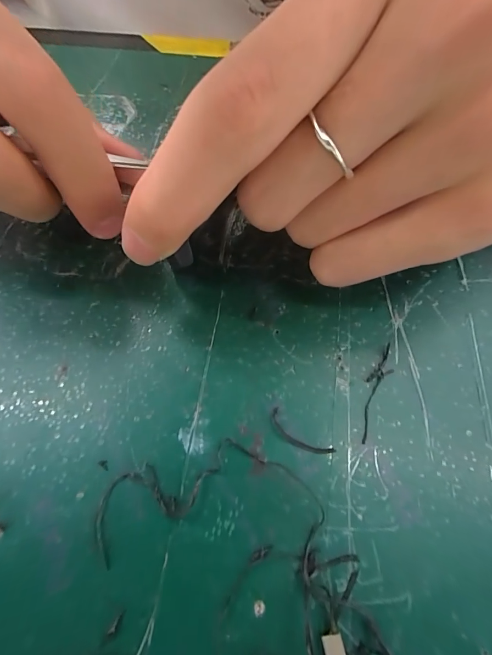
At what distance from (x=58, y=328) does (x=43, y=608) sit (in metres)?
0.074

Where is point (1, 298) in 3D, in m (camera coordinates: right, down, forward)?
(-0.086, -0.010, 0.109)

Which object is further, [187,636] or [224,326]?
[224,326]

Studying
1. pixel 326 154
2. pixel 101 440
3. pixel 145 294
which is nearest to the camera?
pixel 326 154

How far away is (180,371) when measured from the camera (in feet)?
0.320

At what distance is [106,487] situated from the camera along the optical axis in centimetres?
8.3

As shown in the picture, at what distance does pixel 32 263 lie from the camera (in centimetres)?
11.4

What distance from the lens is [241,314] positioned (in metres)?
0.105

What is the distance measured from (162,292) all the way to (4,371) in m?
0.055

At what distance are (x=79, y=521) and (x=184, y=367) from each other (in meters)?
0.047

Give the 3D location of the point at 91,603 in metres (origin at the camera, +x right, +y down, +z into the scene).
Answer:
(-0.036, 0.064, 0.072)

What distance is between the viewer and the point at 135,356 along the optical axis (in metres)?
0.099

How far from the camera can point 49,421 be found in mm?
90

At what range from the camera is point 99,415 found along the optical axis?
0.299 feet

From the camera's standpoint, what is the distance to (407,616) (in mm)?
70

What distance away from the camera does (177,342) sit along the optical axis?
10.2 centimetres

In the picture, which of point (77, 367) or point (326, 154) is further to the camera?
point (77, 367)

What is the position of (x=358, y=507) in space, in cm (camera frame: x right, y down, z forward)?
(2.9, 4.6, 7.9)

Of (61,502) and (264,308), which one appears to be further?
(264,308)

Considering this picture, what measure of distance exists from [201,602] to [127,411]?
0.165 feet

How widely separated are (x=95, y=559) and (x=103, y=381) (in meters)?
0.045

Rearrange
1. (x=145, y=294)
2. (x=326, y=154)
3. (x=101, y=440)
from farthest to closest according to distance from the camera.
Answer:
(x=145, y=294) → (x=101, y=440) → (x=326, y=154)
